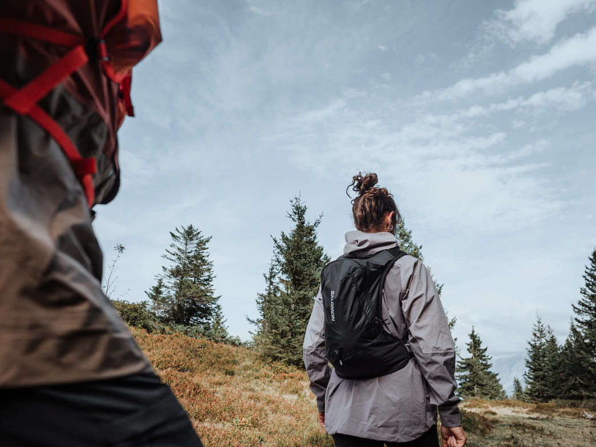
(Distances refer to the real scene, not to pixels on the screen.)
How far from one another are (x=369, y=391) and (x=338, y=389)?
29cm

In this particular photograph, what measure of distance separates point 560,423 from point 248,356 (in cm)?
976

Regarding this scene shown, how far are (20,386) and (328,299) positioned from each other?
2.22 meters

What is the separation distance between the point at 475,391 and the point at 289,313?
2389cm

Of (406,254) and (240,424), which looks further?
(240,424)

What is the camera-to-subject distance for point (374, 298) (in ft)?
8.78

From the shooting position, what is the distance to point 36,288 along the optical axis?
0.77 metres

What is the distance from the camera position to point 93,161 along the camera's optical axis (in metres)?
0.99

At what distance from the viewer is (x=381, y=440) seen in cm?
239

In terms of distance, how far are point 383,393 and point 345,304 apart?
603 mm

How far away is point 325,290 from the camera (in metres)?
2.91

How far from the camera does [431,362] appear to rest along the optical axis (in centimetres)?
251

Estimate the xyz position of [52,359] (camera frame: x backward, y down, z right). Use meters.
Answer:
(-0.77, 0.24, -0.43)

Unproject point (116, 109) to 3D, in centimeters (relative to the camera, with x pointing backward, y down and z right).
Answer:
(-114, -29, -46)

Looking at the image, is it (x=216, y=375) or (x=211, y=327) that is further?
(x=211, y=327)

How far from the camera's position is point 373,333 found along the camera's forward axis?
102 inches

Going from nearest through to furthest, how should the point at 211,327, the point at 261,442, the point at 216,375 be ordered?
1. the point at 261,442
2. the point at 216,375
3. the point at 211,327

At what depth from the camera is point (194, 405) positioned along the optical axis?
7109mm

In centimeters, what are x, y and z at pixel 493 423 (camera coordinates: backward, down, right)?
(-1110, 569, 558)

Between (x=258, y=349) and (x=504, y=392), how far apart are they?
89.6 feet

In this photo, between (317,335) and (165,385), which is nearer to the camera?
(165,385)

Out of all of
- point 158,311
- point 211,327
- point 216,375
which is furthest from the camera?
point 158,311

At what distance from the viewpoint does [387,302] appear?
8.93 feet
